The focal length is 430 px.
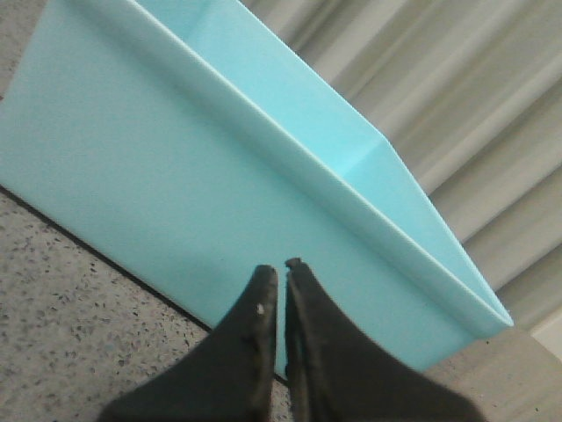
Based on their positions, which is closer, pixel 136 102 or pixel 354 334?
pixel 354 334

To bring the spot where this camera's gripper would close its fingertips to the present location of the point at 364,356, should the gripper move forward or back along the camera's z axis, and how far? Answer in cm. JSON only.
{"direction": "back", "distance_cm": 4.8}

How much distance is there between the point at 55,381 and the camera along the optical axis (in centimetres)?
14.6

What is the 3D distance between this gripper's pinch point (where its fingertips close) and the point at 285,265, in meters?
0.054

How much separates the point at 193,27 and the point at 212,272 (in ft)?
1.011

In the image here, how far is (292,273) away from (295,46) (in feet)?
1.982

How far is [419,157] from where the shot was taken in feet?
2.350

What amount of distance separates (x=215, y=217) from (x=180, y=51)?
0.220 ft

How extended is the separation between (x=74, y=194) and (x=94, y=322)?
53 millimetres

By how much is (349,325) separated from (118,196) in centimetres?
13.0

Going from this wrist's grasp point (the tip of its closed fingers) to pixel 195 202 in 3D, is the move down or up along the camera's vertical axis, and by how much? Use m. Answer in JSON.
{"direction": "up", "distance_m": 0.029}

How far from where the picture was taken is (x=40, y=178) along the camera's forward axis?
179 millimetres

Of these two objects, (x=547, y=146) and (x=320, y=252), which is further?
(x=547, y=146)

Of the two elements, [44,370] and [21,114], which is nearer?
[44,370]

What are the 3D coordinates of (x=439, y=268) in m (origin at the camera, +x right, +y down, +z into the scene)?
(0.067, 0.032, 0.186)

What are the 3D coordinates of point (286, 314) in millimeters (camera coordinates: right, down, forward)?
(1, 29, 104)

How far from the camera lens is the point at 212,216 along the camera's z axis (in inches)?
7.16

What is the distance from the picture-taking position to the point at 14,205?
0.185m

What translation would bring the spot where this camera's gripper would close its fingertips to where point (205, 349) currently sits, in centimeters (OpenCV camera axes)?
(-1.2, -0.7, -4.5)

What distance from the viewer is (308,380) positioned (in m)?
0.064

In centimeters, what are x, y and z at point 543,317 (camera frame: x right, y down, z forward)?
(48.8, 23.3, 81.7)

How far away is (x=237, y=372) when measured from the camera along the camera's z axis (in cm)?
6.3

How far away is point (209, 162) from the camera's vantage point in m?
0.171

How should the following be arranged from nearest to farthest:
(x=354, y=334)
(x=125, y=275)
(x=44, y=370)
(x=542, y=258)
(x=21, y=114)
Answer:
(x=354, y=334) → (x=44, y=370) → (x=21, y=114) → (x=125, y=275) → (x=542, y=258)

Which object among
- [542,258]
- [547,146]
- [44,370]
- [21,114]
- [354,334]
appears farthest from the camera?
[542,258]

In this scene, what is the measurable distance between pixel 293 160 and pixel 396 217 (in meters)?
0.201

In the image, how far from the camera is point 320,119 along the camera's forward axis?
46.9 cm
